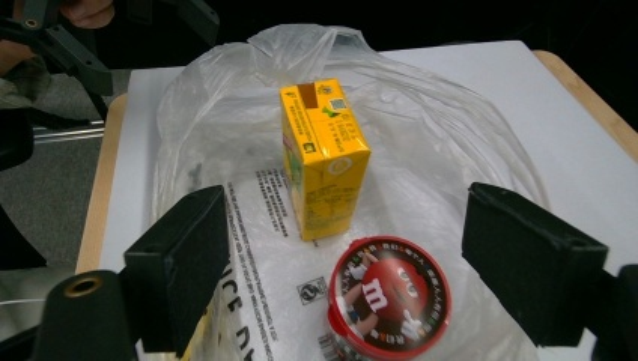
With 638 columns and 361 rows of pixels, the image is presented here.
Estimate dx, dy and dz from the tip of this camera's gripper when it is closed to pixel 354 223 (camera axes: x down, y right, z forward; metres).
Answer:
(0.029, 0.021, 0.164)

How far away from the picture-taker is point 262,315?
232mm

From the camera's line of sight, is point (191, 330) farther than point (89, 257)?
No

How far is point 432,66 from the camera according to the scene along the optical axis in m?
0.406

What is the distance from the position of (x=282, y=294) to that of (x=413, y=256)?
10.7 cm

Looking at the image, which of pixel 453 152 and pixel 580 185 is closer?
pixel 453 152

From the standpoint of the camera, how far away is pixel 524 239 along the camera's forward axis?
2.85 inches

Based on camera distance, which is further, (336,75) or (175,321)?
(336,75)

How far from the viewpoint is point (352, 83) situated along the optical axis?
9.81 inches

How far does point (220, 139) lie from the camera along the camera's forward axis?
27.1cm

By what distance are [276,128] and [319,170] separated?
10.1 cm

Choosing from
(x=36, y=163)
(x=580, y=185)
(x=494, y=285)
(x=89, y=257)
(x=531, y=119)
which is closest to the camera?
(x=494, y=285)

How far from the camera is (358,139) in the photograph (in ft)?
0.618

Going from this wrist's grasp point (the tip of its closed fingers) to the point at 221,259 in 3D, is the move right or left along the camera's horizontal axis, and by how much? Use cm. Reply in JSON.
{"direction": "left", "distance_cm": 3.6}

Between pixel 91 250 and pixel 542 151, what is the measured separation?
432 millimetres

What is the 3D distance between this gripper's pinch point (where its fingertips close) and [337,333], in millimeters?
94

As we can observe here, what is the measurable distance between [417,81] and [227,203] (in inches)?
7.08

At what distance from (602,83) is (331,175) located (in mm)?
1579

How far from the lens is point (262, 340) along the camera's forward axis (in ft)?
0.729

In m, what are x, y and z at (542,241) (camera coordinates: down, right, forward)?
(0.013, 0.046, 0.067)

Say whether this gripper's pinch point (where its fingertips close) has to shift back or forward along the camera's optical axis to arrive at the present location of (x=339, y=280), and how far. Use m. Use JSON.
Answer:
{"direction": "forward", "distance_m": 0.062}

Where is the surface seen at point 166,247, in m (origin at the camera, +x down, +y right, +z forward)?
(0.013, -0.030, 0.064)

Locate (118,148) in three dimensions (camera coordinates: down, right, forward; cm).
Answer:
(-3.3, -20.1, 32.7)

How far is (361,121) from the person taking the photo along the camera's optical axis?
10.77 inches

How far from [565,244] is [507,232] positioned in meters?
0.015

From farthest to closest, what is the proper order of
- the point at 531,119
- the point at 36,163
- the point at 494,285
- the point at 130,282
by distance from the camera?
the point at 36,163 > the point at 531,119 > the point at 494,285 > the point at 130,282

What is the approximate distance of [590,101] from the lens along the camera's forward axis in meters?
0.408
